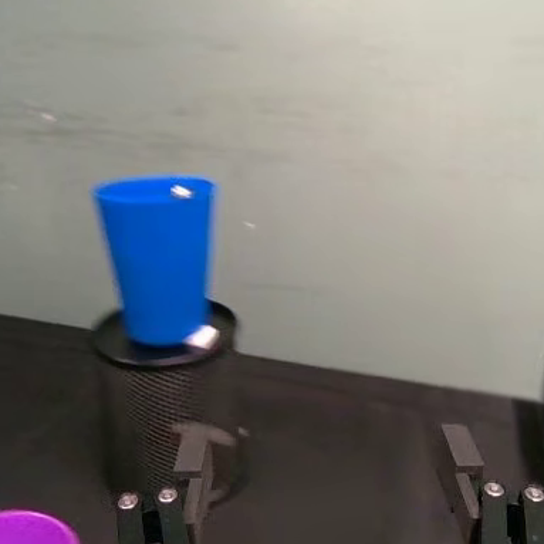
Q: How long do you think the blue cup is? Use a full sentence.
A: Lengthwise, the blue cup comes in at around 9.7 centimetres.
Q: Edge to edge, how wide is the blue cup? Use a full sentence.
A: The blue cup is roughly 4.8 centimetres across.
